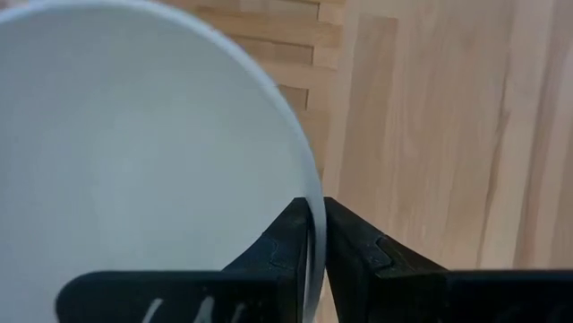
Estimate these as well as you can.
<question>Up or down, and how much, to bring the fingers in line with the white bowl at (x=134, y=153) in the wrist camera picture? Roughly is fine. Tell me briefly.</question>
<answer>14 mm up in the wrist view.</answer>
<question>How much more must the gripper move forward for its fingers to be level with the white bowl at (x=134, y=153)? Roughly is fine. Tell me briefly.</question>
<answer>About 31 mm, forward only.</answer>
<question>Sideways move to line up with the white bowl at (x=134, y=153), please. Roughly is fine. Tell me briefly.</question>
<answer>Something like 82 mm left.</answer>
